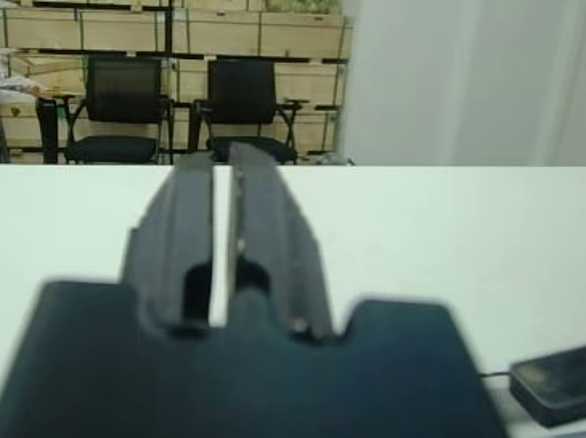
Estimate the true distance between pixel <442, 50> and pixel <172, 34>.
Around 1.646 metres, point to point.

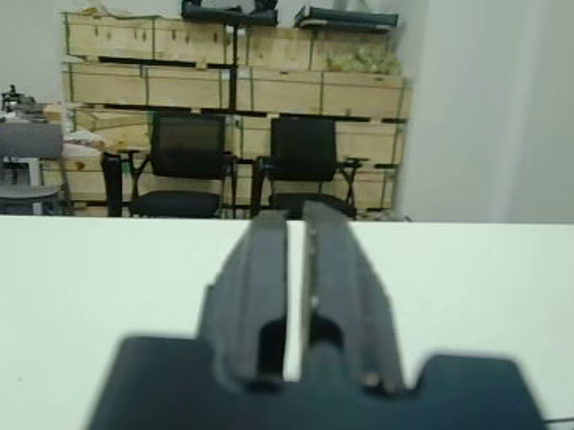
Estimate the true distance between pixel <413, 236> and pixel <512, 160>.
Around 2.608 metres, point to point.

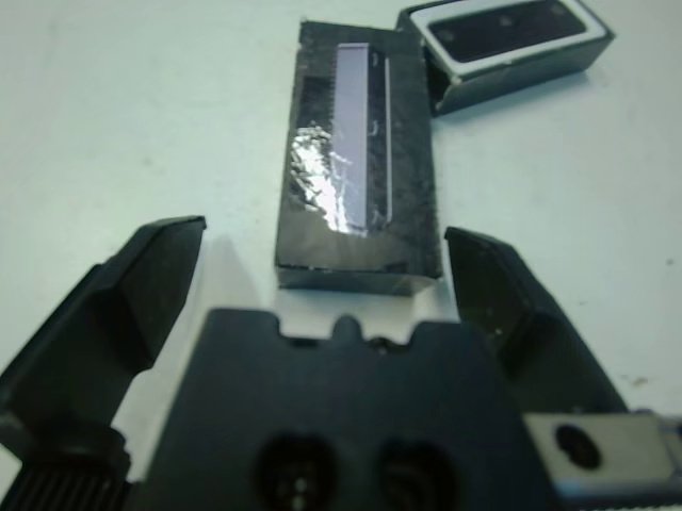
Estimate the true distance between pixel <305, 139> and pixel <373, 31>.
Around 0.070 metres, point to point.

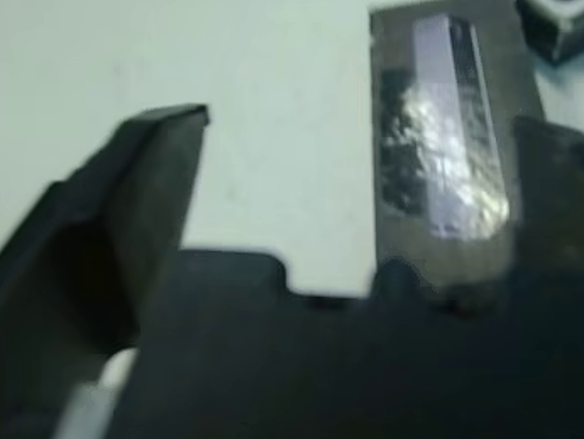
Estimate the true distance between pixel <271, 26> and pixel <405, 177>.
Around 0.150 metres, point to point.

